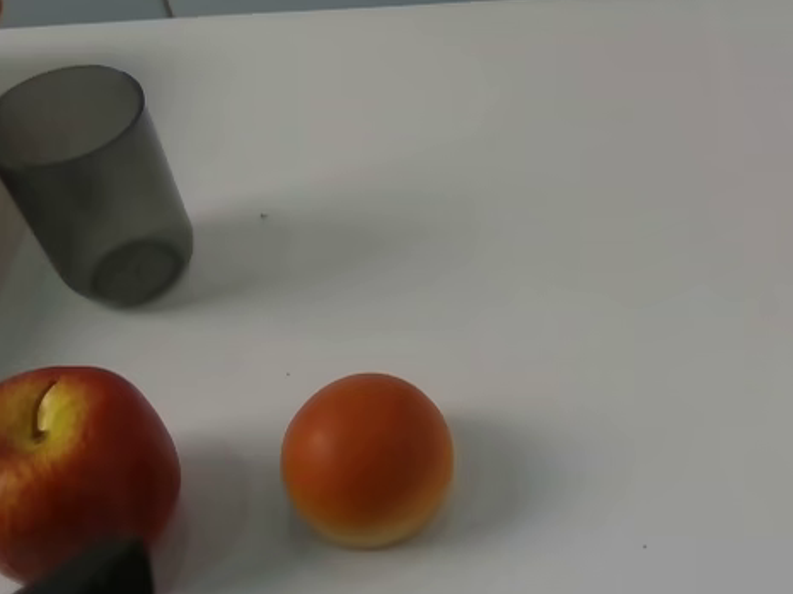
the red apple depth from viewpoint:
36.4 cm.
more distant of the grey translucent cup / the round orange fruit:
The grey translucent cup.
the round orange fruit grip opening:
6.6 cm.
